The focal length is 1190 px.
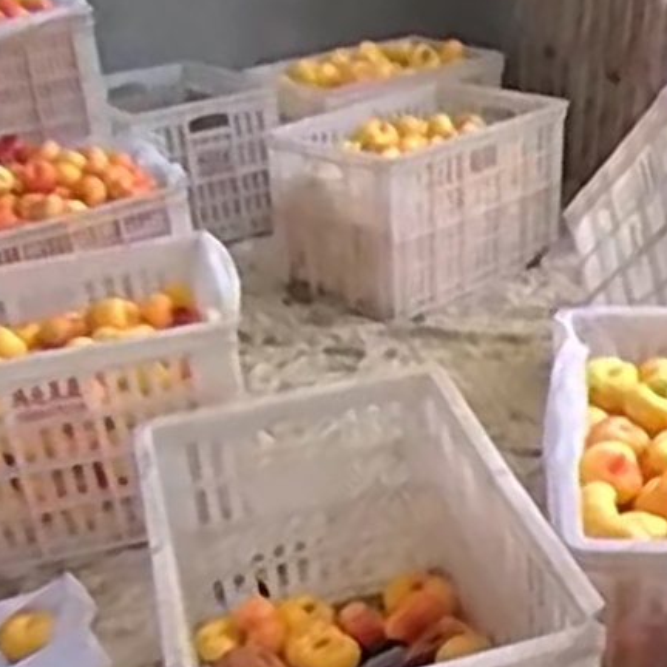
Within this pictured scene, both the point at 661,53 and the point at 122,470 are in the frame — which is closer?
the point at 122,470

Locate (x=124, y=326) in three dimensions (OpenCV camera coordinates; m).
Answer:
(-0.277, -0.008, 1.588)

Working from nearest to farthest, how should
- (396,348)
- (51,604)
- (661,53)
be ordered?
1. (51,604)
2. (396,348)
3. (661,53)

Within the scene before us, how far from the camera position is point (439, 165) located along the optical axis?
1982 millimetres

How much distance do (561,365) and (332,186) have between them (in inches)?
34.36

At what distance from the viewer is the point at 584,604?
0.894 meters

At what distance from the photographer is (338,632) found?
1.256 meters

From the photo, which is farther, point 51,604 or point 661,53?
point 661,53

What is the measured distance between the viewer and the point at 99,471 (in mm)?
1463

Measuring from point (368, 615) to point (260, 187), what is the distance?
125.6cm

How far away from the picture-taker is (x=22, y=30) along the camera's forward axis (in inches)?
78.33

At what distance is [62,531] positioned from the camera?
4.860 feet

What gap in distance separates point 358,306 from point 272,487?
77.3 cm

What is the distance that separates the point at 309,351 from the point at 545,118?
0.619 meters

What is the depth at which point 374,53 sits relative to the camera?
246.6 centimetres

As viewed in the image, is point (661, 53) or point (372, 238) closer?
point (372, 238)

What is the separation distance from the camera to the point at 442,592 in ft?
4.202

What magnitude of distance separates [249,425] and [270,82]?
1241 mm

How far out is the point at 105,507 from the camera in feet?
4.858

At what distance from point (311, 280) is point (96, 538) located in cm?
78.9

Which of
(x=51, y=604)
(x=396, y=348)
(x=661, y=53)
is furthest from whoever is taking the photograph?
(x=661, y=53)

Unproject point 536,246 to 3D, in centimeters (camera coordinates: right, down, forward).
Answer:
(37.2, -15.8, 218.6)

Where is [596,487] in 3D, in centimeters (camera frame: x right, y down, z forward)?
(25.0, 14.6, 111.2)
